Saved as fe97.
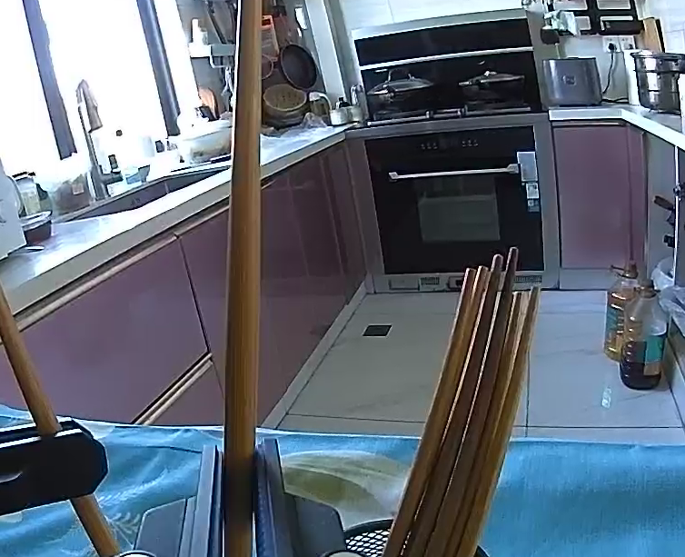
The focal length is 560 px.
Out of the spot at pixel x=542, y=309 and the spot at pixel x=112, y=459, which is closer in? spot at pixel x=112, y=459
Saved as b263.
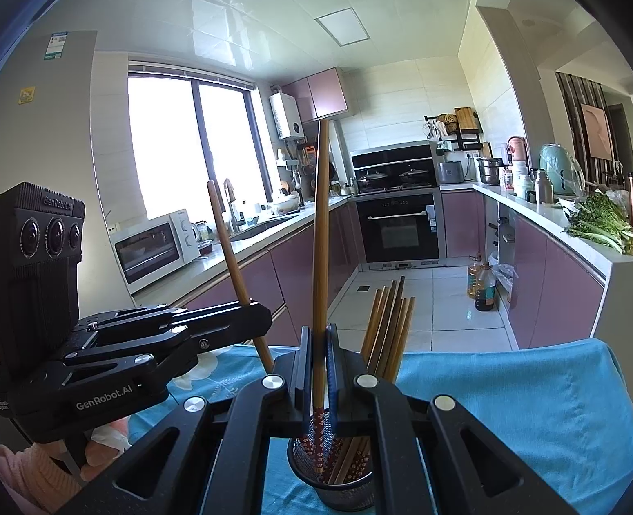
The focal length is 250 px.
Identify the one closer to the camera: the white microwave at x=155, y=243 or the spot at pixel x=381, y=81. white microwave at x=155, y=243
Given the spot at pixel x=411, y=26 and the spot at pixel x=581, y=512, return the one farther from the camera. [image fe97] spot at pixel x=411, y=26
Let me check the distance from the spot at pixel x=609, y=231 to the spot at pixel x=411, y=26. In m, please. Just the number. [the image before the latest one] 1.30
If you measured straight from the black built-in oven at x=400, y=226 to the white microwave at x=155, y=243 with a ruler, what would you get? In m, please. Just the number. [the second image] 2.01
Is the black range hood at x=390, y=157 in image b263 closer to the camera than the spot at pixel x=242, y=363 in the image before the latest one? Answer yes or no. no
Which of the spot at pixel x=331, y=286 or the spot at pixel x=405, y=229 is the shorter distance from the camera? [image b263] spot at pixel x=331, y=286
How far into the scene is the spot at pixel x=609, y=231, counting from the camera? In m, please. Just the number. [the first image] 2.20
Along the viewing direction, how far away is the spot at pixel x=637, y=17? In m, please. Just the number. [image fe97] 2.25
